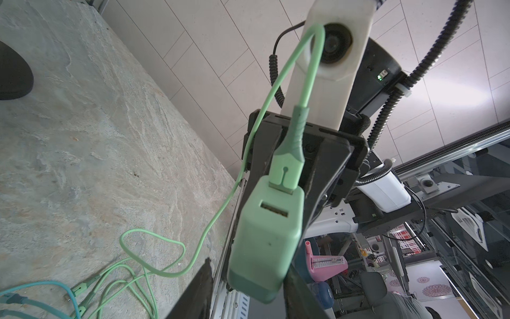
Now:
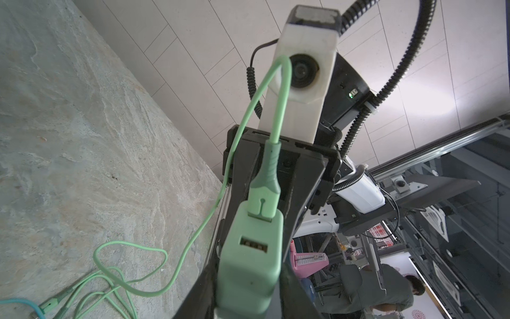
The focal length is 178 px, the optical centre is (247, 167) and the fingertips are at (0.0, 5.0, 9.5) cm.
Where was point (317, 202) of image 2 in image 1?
[339, 193]
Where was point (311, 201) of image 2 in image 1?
[332, 190]
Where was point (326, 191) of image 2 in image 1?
[350, 182]
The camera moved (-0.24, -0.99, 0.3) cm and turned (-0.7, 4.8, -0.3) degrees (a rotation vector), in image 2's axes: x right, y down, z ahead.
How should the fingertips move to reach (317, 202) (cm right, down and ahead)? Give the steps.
Match in image 1: (339, 193)
Lens distortion: small
Without the rotation = (339, 193) rotated by (0.7, -4.8, 0.3) degrees = (321, 190)
Shift in y = 190 - 202 = -12 px
Pixels from centre = 190 - 167 = 23 px
Depth = (focal length · move down - pixels from centre · move ahead) / shift = (178 · (-0.99) - 23 · 0.3) / (-12) = (-176.22 - 6.9) / (-12) = -183.12 / (-12) = 15.3 cm
Right of the camera ≈ 6.0 cm
Down from the camera ≈ 2.8 cm
From the fingertips = (right, down, depth) - fingertips = (6.0, 2.8, 15.3) - (0.0, 5.0, 9.5) = (6.0, -2.2, 5.8) cm
Between the fingers? no
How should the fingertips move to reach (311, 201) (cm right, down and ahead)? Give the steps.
Match in image 1: (332, 190)
Lens distortion: small, but non-square pixels can throw off triangulation
Depth ≈ 14.3 cm
Right of the camera = (x - centre x) · depth / focal length = (311 - 247) · 14.3 / 178 = 5.1 cm
Down from the camera = (y - centre y) · depth / focal length = (201 - 167) · 14.3 / 178 = 2.7 cm
From the fingertips = (right, down, depth) - fingertips = (5.1, 2.7, 14.3) - (0.0, 5.0, 9.5) = (5.1, -2.3, 4.8) cm
Between the fingers? no
